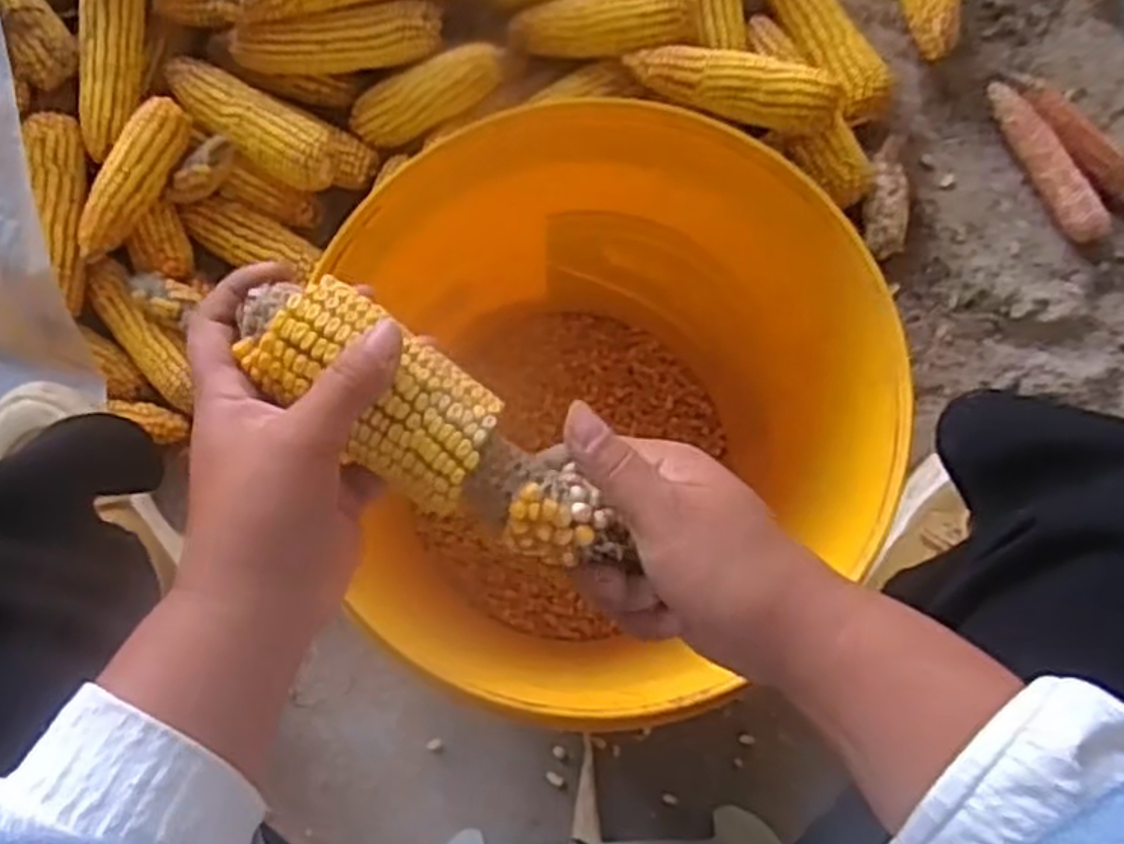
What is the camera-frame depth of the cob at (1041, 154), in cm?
79.3
